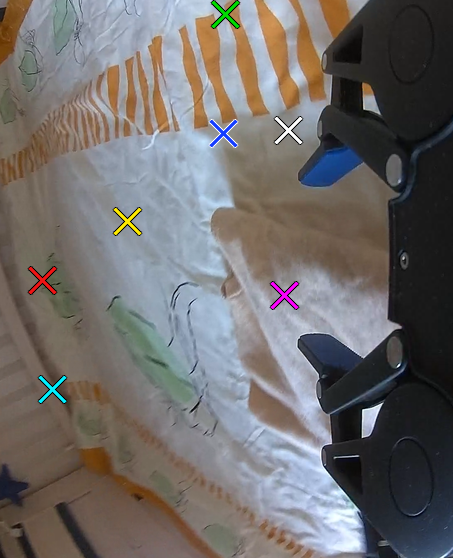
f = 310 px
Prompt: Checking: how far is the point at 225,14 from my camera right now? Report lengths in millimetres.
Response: approx. 162 millimetres

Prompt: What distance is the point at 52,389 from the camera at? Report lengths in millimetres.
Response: approx. 1063 millimetres

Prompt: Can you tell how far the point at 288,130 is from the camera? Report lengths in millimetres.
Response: approx. 179 millimetres

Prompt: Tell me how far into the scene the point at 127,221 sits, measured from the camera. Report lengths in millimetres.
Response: approx. 386 millimetres

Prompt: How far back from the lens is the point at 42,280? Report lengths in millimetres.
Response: approx. 890 millimetres

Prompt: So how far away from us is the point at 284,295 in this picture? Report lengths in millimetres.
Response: approx. 194 millimetres

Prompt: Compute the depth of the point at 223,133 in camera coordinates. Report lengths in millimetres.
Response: approx. 220 millimetres

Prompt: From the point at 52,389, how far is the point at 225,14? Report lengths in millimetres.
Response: approx. 1321 millimetres

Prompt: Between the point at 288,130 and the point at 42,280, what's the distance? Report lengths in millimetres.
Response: approx. 967 millimetres

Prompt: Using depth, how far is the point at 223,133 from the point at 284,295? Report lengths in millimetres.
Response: approx. 132 millimetres

